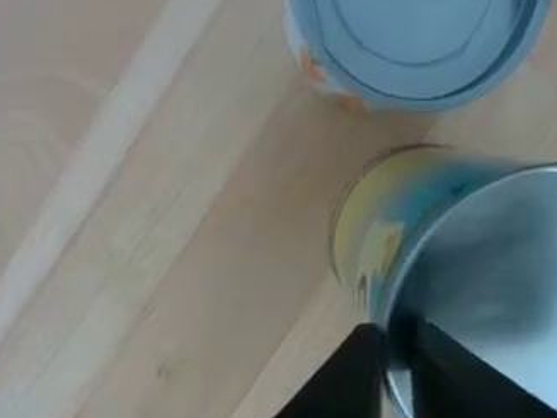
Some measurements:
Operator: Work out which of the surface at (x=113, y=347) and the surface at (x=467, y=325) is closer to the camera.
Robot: the surface at (x=467, y=325)
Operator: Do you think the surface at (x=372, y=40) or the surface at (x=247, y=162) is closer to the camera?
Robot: the surface at (x=372, y=40)
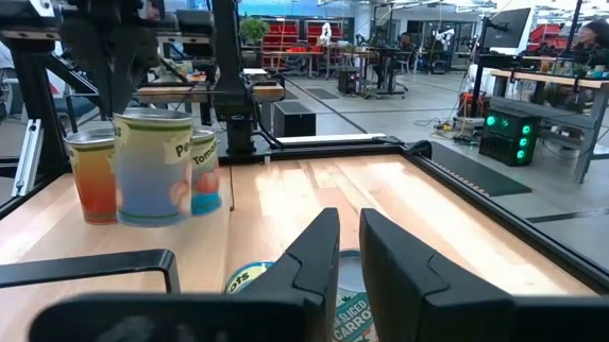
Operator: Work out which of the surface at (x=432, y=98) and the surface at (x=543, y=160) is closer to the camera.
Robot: the surface at (x=543, y=160)
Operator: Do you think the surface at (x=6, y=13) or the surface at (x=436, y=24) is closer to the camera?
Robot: the surface at (x=6, y=13)
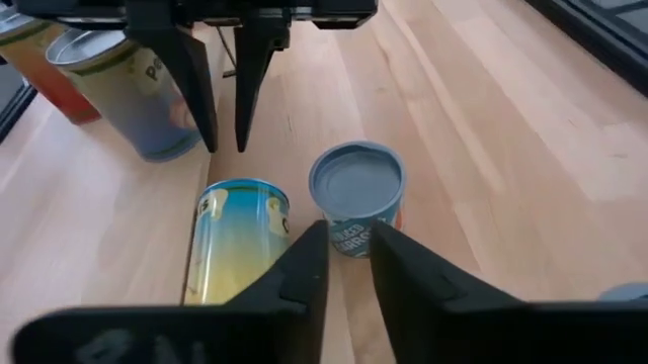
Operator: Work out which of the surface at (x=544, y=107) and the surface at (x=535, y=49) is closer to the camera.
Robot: the surface at (x=544, y=107)
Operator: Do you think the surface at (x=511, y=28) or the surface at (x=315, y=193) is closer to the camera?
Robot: the surface at (x=315, y=193)
